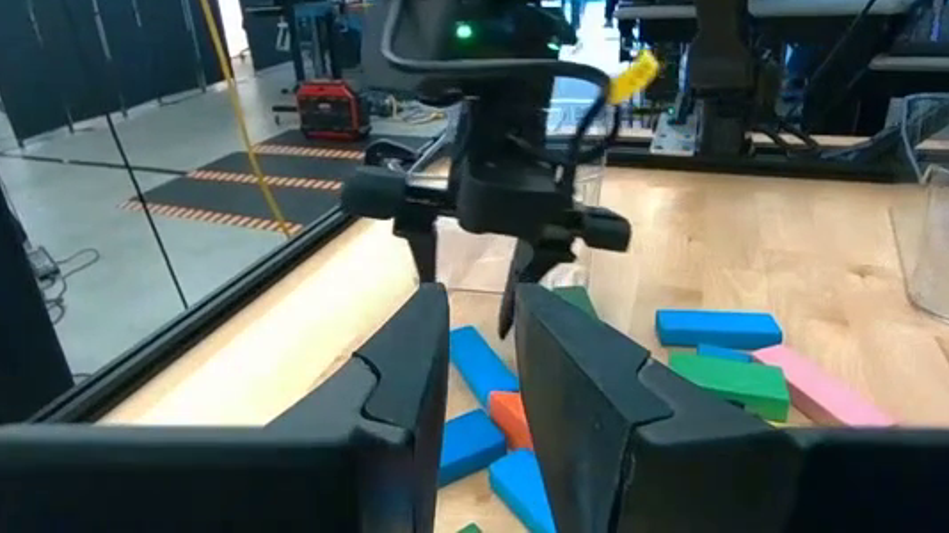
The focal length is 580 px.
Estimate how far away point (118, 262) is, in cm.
253.6
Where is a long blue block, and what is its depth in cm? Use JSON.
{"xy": [473, 450], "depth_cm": 30.2}
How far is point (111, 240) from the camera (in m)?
2.753
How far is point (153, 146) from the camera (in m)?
4.181
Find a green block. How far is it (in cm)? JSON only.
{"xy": [745, 382], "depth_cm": 31.1}
